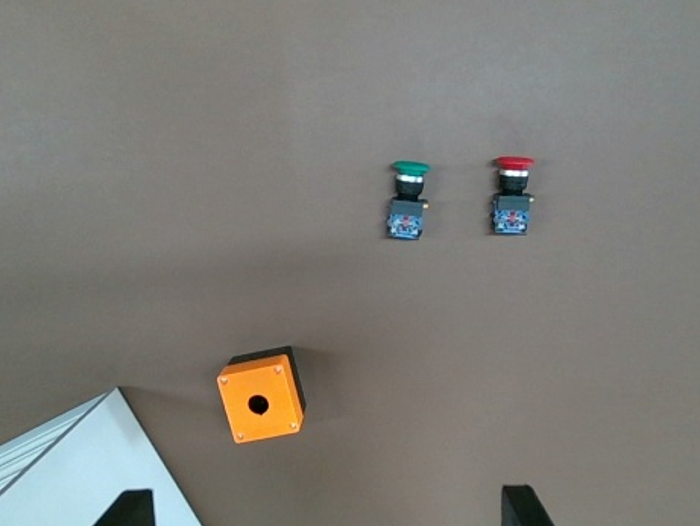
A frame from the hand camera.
From where this photo was taken, how far away is the surface at (79, 427) (centimetres)?

58.5

From where this photo was taken, how far away is the surface at (681, 177) (centimetres)?

61.2

From where this photo was taken, how far away is the surface at (126, 399) (centimetres)?

69.2

From where this photo was taken, how far away is the surface at (44, 160) (centimetres)?

64.7

